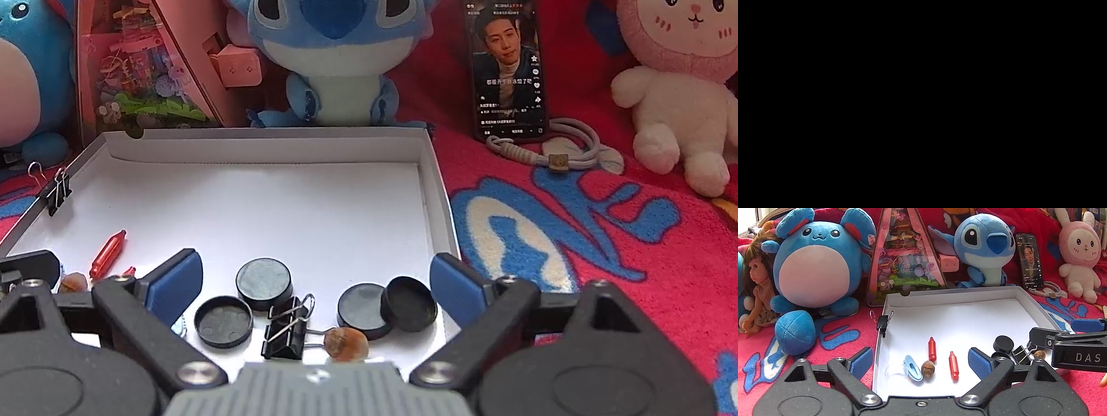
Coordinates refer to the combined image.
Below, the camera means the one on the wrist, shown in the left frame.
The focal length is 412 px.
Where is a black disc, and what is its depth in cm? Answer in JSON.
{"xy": [264, 282], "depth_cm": 23.2}
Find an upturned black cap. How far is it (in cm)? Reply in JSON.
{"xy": [222, 321], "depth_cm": 21.5}
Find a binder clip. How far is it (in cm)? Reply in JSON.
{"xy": [287, 328], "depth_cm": 19.5}
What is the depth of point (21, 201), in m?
0.316
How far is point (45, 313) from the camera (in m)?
0.064
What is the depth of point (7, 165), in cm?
37.3
